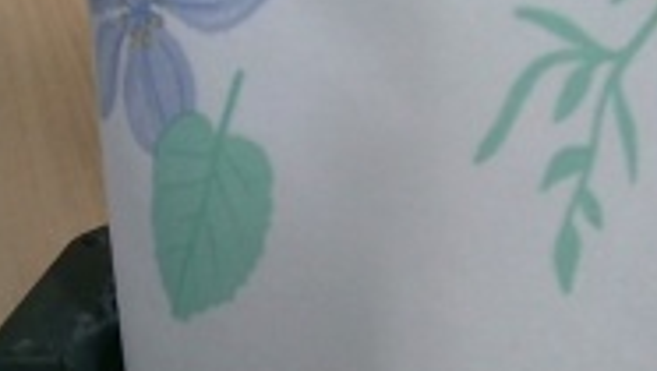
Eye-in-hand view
Pixel (8, 79) lies at roughly 9.3 in from the camera.
The camera sees pixel (556, 273) at a depth of 2.2 in.
Between pixel (51, 234) and pixel (75, 326), the one lying at greater depth is pixel (51, 234).
In this image, the depth of pixel (619, 171) is roughly 2.2 in.
The camera is separated from pixel (44, 319) by 2.8 in.
The range from the camera to pixel (626, 128) is 2.2 in.
